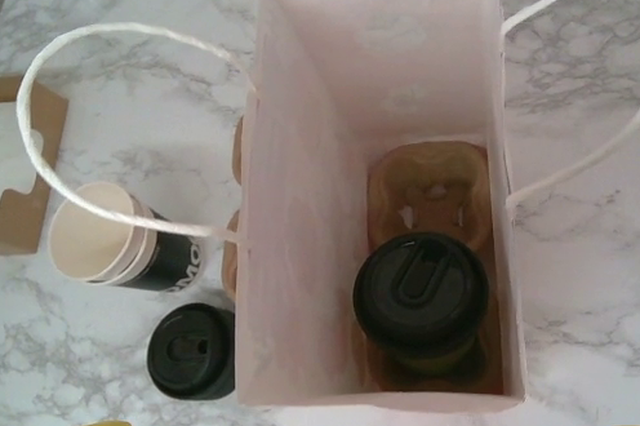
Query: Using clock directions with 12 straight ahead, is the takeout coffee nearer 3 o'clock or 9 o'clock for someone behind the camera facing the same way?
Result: 3 o'clock
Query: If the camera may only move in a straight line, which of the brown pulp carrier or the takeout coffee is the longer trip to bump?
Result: the brown pulp carrier
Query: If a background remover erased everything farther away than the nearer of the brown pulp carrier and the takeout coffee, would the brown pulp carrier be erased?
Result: yes
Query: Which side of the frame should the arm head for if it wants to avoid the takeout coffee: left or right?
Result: left
